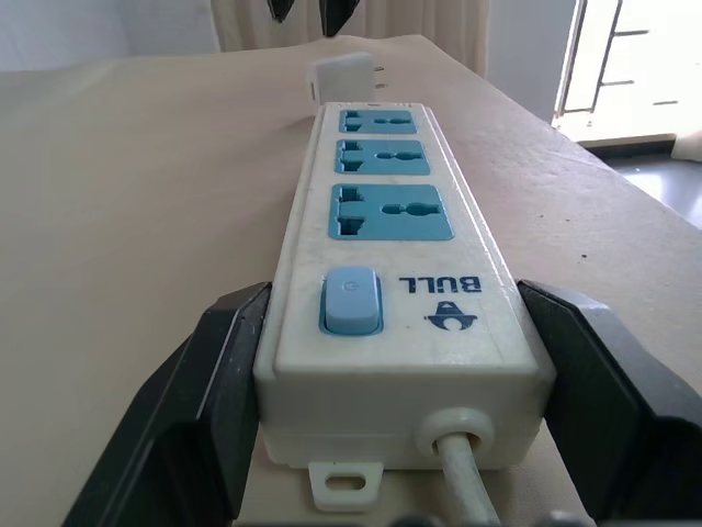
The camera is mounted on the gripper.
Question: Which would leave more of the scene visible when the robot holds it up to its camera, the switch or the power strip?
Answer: the switch

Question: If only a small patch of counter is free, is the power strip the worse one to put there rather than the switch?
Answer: yes

